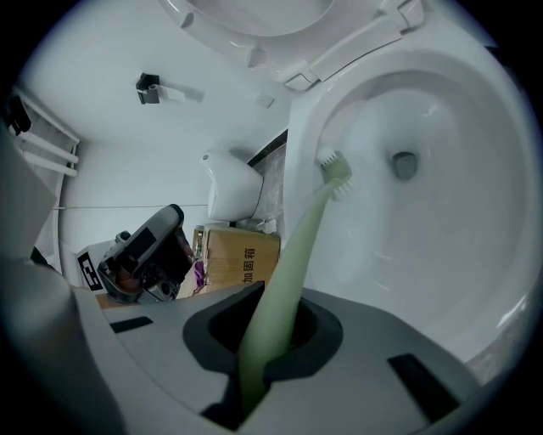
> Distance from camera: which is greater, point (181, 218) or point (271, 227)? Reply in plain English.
Given point (181, 218) and point (271, 227), the farther one from the lens is point (271, 227).
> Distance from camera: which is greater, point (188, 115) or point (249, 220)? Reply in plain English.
Given point (188, 115) and point (249, 220), the farther one from the lens is point (249, 220).
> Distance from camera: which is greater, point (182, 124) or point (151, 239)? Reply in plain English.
Given point (182, 124) and point (151, 239), the farther one from the lens is point (182, 124).
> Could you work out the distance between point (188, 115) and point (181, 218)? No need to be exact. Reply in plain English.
In the real scene, point (188, 115) and point (181, 218) are separated by 1121 millimeters, point to point.
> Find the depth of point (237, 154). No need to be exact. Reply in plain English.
From the lens, point (237, 154) is about 1336 millimeters away.
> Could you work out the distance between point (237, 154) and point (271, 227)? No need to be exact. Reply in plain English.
Point (237, 154) and point (271, 227) are 949 millimeters apart.
